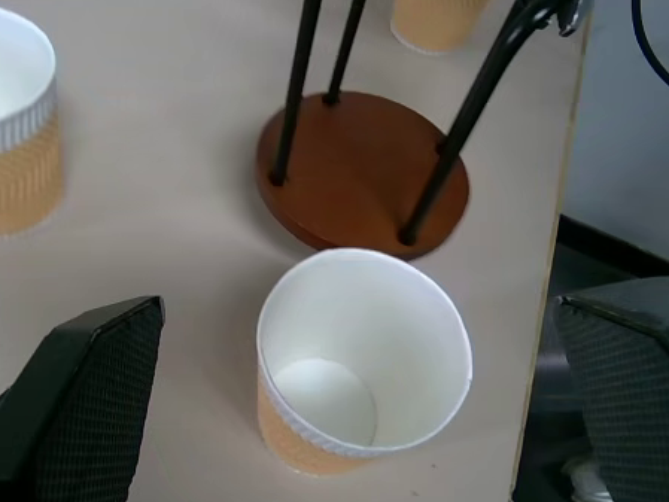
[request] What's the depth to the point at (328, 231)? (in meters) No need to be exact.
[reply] About 0.29m.
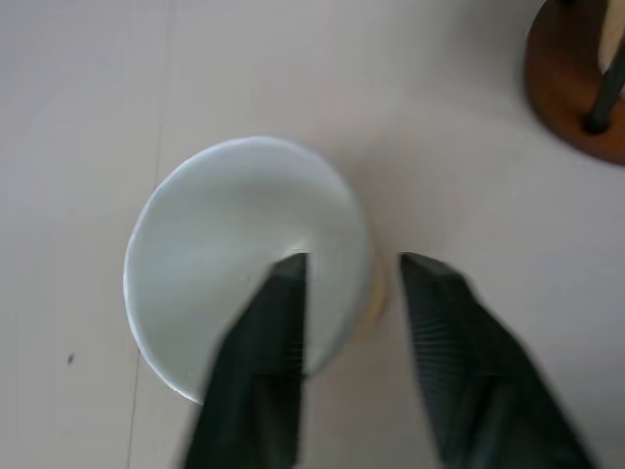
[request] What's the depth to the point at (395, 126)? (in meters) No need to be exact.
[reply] About 0.19m.
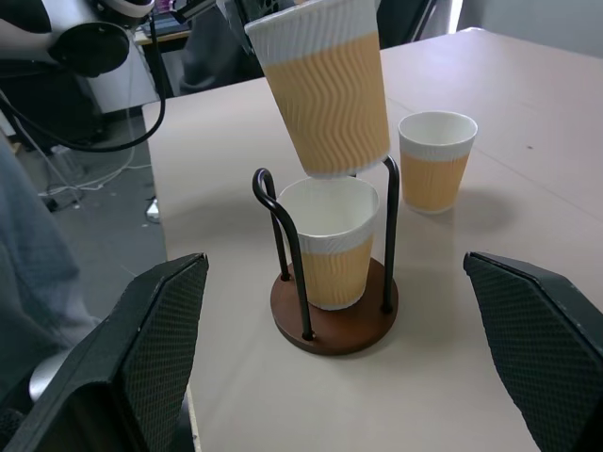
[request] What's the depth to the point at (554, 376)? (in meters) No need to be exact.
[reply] About 0.07m.
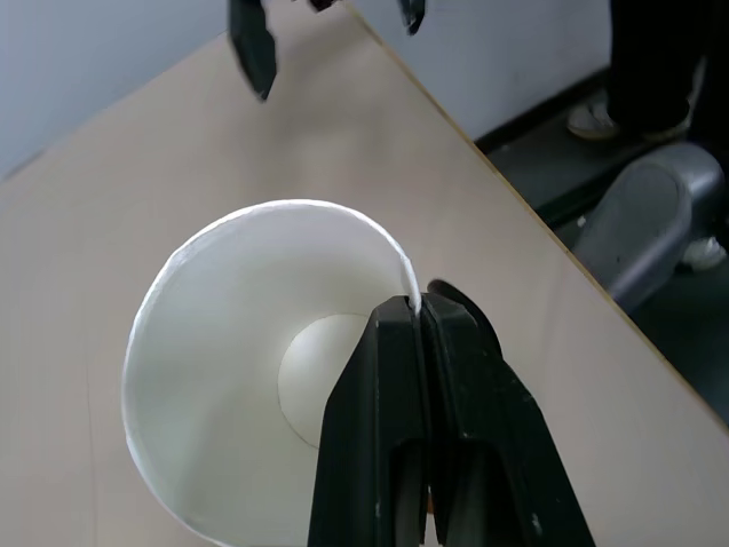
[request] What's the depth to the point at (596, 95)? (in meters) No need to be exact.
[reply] About 1.09m.
